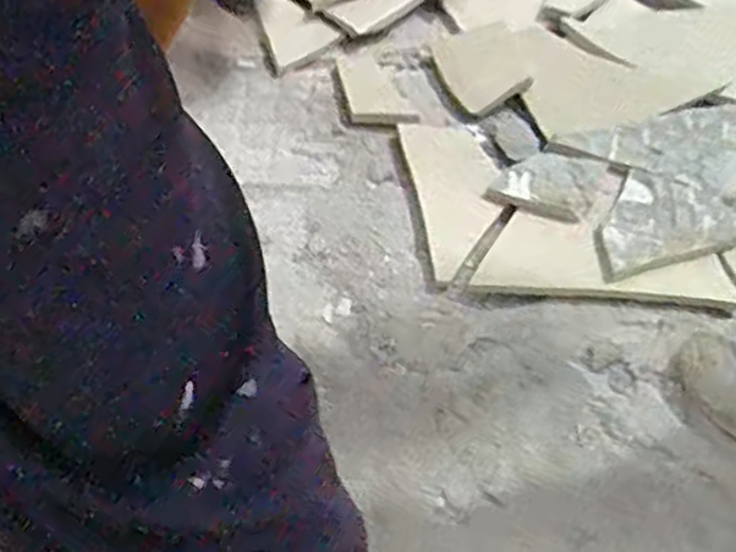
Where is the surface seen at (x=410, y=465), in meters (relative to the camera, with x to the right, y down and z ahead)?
(0.026, 0.117, 0.477)

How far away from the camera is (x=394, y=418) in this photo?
496mm

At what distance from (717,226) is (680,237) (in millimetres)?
41

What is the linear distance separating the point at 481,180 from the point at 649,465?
9.76 inches

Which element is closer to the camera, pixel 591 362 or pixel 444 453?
pixel 444 453

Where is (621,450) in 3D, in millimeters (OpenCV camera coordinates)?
(162, 111, 494)

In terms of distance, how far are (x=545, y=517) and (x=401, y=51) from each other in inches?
17.74

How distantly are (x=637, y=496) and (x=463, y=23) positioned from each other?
1.536ft

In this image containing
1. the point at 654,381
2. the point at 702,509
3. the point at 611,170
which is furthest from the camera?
the point at 611,170

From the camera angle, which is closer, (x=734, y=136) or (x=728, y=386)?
(x=728, y=386)

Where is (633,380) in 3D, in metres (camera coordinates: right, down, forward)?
(0.180, 0.071, 0.522)

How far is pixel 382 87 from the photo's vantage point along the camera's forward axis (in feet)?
2.252

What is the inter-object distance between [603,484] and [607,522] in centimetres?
2.4

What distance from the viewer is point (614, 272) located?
0.552 metres

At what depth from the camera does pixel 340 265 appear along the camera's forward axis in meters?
0.564

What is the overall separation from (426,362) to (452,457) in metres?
0.070

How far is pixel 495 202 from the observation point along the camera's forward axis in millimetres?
597

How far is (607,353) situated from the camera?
21.10 inches

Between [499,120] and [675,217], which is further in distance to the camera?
[499,120]

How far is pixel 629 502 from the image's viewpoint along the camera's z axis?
46.8cm

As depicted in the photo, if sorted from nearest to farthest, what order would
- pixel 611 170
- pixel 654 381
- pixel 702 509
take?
pixel 702 509, pixel 654 381, pixel 611 170

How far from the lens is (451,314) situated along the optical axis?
546 mm

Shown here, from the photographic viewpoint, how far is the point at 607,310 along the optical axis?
1.810 feet
